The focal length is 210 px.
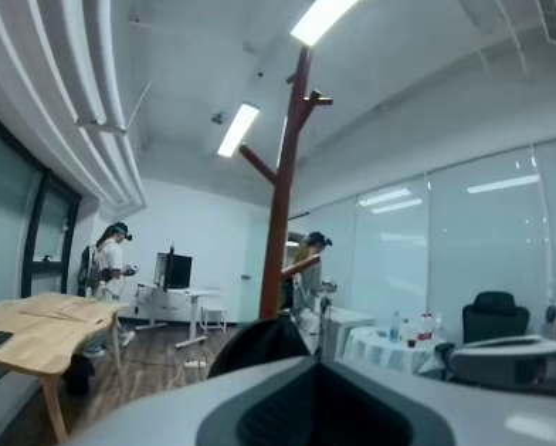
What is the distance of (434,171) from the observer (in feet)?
6.799

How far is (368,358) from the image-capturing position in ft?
4.155

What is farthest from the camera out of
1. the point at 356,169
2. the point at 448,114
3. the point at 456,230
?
the point at 356,169

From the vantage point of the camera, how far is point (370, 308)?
7.855 ft

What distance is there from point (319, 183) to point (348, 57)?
7.537 feet

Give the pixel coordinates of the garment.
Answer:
[261, 340]

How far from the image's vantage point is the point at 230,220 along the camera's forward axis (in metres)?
4.510

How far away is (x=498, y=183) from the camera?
4.606 ft

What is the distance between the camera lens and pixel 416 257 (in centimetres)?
204.0

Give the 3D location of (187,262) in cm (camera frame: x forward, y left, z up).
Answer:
(325.9, 142.3, -58.1)

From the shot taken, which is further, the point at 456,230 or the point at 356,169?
the point at 356,169

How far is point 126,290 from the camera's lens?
10.670 feet

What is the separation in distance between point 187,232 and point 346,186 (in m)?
3.042

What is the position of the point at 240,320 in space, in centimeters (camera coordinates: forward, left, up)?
(417.9, 83.0, -199.7)

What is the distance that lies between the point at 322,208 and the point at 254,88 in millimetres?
2219

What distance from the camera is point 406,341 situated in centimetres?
129.3

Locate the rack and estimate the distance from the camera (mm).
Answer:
(282,203), 408 mm

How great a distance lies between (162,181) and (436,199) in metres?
4.516

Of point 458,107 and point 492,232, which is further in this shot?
point 458,107
